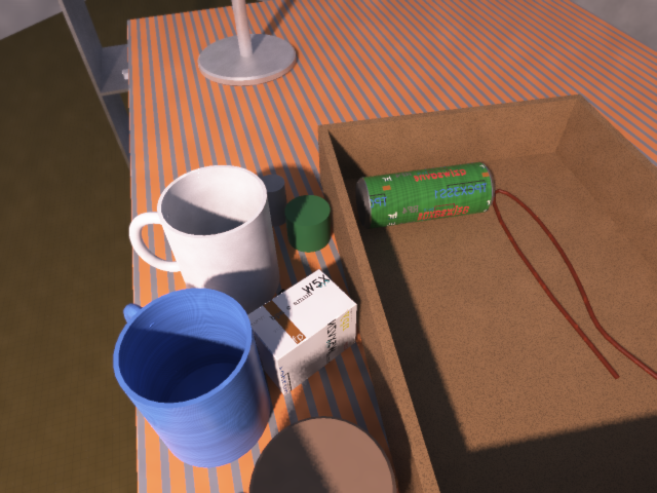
[INFO] the box at (303,330) observed depth: 34.7 cm
[INFO] camera depth of point (295,190): 54.2 cm
[INFO] camera range to the cylinder at (308,223): 45.1 cm
[INFO] the can at (424,194) depth from viewpoint: 46.1 cm
[INFO] measured depth of point (8,169): 210.7 cm
[INFO] closest to lens, point (279,343) or point (481,128): point (279,343)
[INFO] point (11,204) distance from lens: 194.9 cm
